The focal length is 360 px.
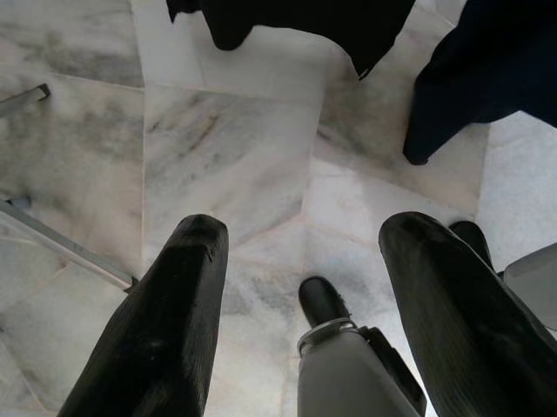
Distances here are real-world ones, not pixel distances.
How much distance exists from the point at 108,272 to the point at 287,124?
410 millimetres

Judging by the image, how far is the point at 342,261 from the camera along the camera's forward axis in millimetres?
639

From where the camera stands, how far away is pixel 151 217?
67.4 centimetres

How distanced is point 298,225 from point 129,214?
1.065 feet

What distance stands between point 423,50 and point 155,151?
0.541m

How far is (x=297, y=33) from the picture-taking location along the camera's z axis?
26.74 inches

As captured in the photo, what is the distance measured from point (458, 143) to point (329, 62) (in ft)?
0.920

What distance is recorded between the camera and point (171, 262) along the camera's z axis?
7.0cm

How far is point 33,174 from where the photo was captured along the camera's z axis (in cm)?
69.8

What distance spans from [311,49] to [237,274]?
0.447 metres

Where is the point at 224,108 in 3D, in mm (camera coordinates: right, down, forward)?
(-112, -189, 683)

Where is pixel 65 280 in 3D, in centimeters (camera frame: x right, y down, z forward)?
(-41.3, 14.1, 67.1)

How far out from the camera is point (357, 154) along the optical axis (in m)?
0.655

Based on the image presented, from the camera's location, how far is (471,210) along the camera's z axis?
63.4 centimetres

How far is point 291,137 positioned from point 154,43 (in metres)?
0.339

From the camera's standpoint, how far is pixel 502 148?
639 millimetres

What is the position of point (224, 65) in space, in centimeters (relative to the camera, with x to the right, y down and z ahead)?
(-11.5, -27.4, 69.1)

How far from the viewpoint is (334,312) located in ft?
1.922
